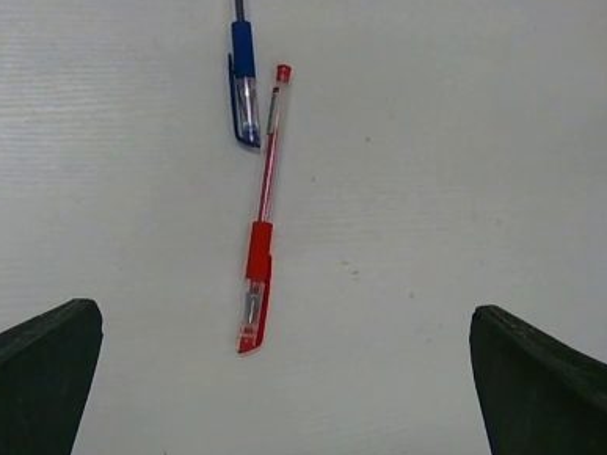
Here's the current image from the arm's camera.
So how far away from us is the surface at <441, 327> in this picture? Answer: The surface at <441, 327> is at a depth of 0.337 metres.
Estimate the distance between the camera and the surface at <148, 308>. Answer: Measured from the camera, the surface at <148, 308> is 0.292 metres away.
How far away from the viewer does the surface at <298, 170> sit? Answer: The distance between the lens and the surface at <298, 170> is 0.322 metres.
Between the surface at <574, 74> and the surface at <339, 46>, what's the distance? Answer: The surface at <574, 74> and the surface at <339, 46> sit about 0.157 metres from each other.
